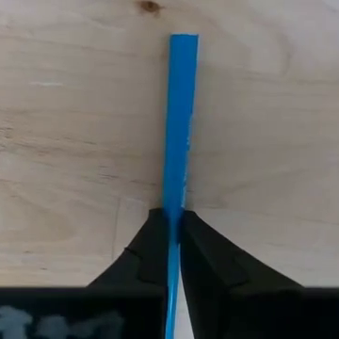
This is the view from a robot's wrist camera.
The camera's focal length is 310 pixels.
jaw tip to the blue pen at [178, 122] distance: 38 millimetres
